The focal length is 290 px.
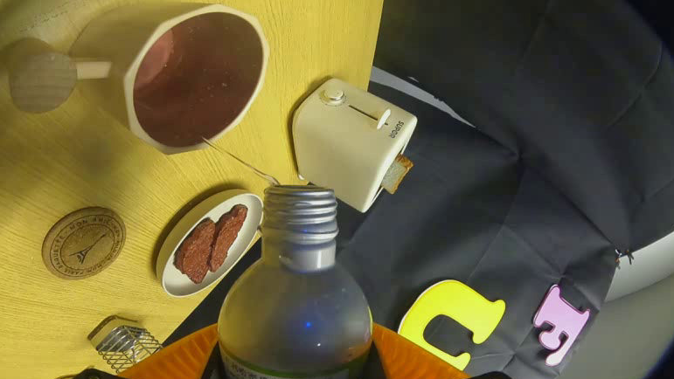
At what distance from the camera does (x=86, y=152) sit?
6.28 inches

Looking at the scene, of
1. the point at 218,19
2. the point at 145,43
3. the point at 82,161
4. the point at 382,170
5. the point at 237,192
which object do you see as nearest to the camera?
the point at 145,43

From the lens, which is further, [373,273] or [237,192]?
[373,273]

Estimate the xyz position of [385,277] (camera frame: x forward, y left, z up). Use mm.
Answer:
(689, -127, -251)

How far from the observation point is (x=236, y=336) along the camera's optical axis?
0.280 ft

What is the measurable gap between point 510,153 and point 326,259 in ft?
3.425

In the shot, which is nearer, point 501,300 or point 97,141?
point 97,141

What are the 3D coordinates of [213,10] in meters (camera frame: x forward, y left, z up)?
(0.089, 0.047, 0.089)

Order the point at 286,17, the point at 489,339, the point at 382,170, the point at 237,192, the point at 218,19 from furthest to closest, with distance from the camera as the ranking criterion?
the point at 489,339, the point at 382,170, the point at 237,192, the point at 286,17, the point at 218,19

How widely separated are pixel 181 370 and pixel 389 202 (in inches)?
28.58

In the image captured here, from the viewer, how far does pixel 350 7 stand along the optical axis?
35.0 centimetres

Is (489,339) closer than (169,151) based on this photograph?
No

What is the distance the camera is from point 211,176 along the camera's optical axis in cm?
32.7

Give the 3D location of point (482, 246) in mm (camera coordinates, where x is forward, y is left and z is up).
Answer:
(753, -436, -180)

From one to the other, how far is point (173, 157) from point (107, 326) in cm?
27.7

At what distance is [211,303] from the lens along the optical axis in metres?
0.612

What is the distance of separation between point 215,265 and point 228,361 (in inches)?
14.50

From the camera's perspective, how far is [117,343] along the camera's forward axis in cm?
24.1

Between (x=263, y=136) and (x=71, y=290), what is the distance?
1.090 ft

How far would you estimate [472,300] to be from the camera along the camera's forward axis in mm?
686

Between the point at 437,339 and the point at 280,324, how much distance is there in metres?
0.745

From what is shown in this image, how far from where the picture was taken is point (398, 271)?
699mm

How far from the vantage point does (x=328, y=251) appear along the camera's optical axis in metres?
0.098
